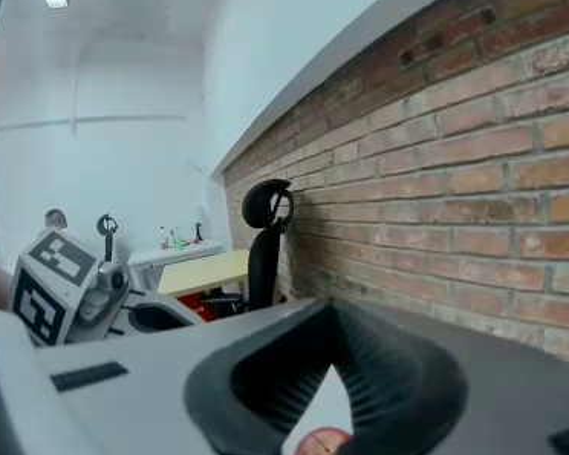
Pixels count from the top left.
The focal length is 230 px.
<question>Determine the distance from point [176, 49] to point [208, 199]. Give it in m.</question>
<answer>1.72</answer>
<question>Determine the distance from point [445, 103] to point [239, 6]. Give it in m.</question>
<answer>1.27</answer>
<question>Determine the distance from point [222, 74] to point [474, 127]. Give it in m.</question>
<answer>1.53</answer>
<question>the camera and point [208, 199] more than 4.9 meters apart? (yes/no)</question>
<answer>No.</answer>
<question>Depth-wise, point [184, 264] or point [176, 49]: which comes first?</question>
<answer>point [184, 264]</answer>
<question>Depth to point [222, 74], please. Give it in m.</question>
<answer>1.34</answer>
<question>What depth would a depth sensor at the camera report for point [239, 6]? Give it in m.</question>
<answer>0.94</answer>
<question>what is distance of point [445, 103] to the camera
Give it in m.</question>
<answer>0.32</answer>
